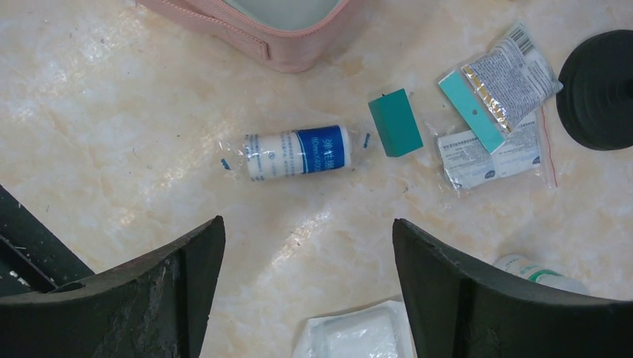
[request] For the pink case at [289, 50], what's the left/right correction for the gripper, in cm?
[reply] 1.4 centimetres to the left to line up with the pink case.
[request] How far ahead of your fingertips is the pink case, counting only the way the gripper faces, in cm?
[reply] 11.9 centimetres.
